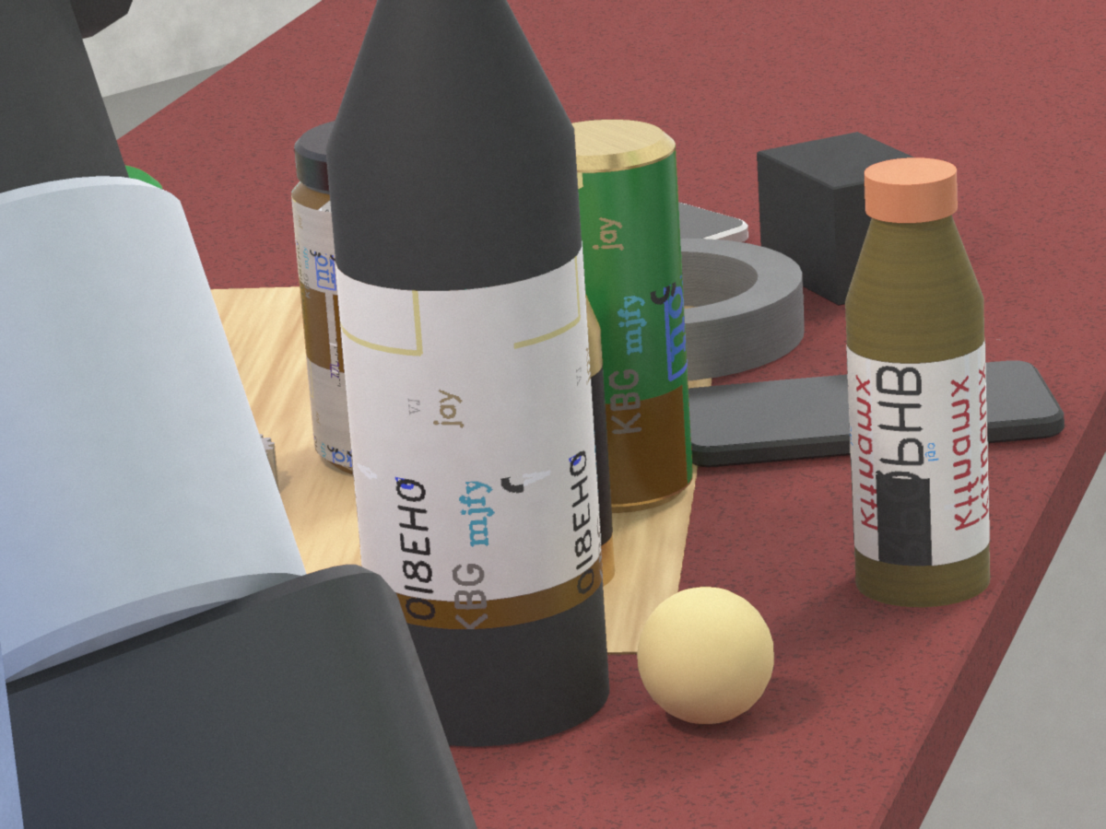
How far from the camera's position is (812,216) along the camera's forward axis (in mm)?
1540

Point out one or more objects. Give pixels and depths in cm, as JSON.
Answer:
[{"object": "ball", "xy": [705, 655], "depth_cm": 113.9}]

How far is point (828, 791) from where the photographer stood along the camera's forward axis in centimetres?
111.3

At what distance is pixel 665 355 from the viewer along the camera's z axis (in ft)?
4.317

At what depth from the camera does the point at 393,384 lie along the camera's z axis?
3.678 feet

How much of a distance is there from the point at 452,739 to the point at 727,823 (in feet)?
0.342

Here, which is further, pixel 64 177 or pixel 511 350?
pixel 511 350

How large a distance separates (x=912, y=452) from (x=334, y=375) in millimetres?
249

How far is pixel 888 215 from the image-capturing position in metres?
1.202

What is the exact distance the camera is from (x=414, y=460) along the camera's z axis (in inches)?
44.35

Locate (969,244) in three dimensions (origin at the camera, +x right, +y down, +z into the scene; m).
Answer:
(0.180, -0.074, 1.603)

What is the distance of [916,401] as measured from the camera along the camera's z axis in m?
1.213

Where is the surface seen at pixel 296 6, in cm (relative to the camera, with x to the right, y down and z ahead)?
(-39.0, -61.9, 562.4)

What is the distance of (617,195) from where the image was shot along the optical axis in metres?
1.287

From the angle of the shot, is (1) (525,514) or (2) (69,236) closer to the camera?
(2) (69,236)

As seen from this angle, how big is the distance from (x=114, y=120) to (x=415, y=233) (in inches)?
167.51

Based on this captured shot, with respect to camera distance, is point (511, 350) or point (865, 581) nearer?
point (511, 350)

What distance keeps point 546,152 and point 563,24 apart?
3.001 feet
